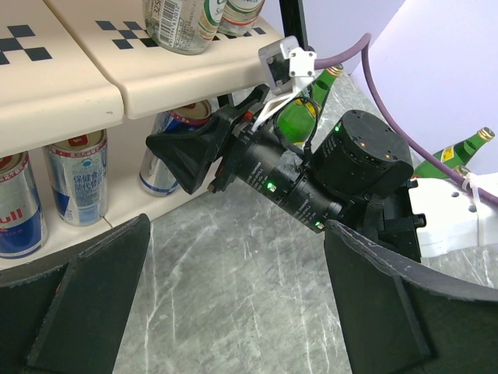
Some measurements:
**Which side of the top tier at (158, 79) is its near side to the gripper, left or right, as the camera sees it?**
right

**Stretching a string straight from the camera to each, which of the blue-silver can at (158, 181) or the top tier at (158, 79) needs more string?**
the blue-silver can

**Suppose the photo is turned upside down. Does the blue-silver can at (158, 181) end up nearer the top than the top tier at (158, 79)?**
yes

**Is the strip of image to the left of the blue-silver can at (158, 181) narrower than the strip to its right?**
yes

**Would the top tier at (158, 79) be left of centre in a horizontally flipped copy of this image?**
no

